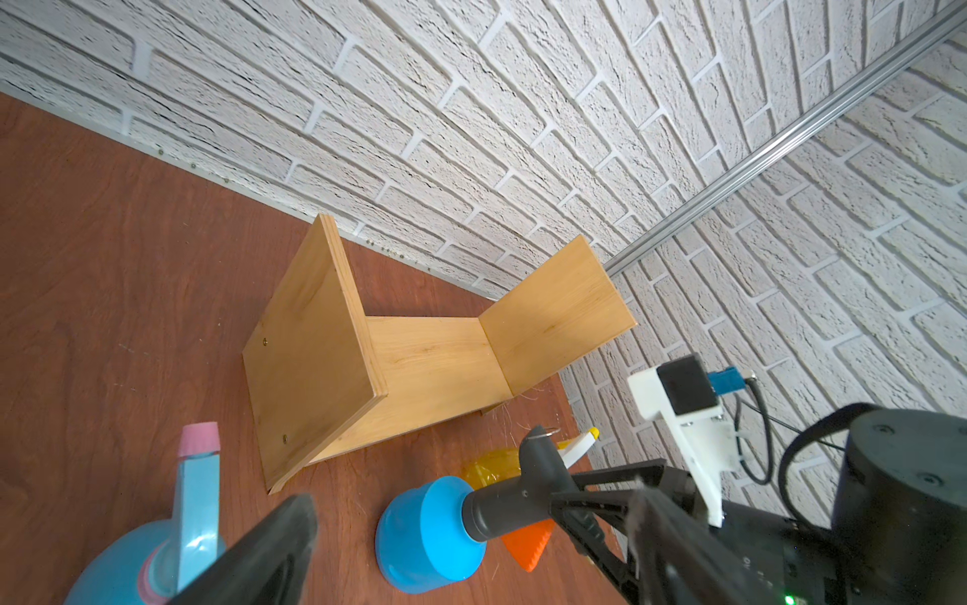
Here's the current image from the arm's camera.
Question: Project the fingertip-to-blue teardrop spray bottle near column 126, row 566 vector onto the approach axis: how long is it?
A: 2 in
B: 3 in
Answer: A

Question: Which way and how far, horizontally and vertically, to line the fingers up with the blue teardrop spray bottle near column 126, row 566?
A: left 8 in / down 5 in
B: right 8 in / up 5 in
C: left 8 in / up 5 in
D: right 8 in / down 5 in
Answer: A

